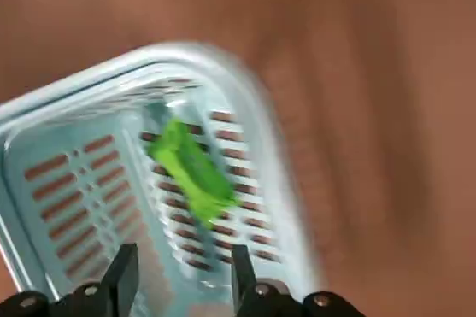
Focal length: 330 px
The distance from the gripper fingertips to the green snack is what? Measure in mm. Reply in plain English.
My estimate: 188 mm.
